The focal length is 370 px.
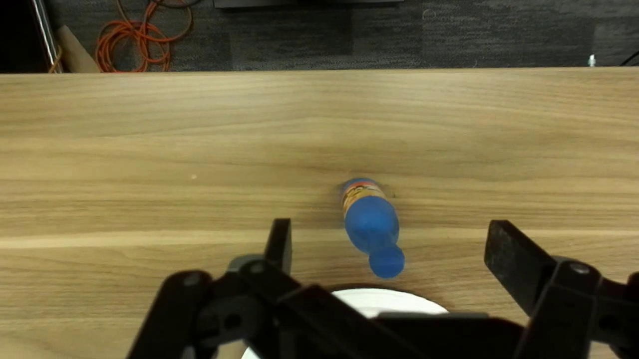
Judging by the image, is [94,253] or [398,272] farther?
[94,253]

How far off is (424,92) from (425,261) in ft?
0.438

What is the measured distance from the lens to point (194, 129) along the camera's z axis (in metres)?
0.265

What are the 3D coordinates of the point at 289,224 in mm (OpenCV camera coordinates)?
(-13, 17, 145)

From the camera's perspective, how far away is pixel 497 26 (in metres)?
1.272

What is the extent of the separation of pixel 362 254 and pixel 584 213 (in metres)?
0.178

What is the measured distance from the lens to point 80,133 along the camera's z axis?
0.264m

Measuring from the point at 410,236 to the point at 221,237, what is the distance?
0.488ft

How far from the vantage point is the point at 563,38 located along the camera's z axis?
50.70 inches

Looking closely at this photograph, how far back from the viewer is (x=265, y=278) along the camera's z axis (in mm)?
110

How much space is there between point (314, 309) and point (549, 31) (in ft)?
5.053

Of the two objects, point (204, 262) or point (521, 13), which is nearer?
point (204, 262)

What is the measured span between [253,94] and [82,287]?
0.209 metres

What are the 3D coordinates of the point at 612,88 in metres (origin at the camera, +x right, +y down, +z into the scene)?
(0.210, -0.067, 0.265)

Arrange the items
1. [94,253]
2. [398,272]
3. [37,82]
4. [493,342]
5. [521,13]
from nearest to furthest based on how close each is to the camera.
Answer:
[493,342] → [398,272] → [37,82] → [94,253] → [521,13]

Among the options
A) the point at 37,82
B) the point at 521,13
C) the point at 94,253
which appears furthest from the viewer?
the point at 521,13

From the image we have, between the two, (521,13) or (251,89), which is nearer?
(251,89)

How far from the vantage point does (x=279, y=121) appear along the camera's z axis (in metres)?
0.265

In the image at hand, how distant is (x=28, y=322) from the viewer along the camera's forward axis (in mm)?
301

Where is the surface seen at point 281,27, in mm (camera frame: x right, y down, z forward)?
(-136, -530, 1258)

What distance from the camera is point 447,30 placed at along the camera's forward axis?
1.271 meters

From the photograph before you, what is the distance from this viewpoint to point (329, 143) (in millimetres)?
270

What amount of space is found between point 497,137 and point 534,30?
4.196 feet
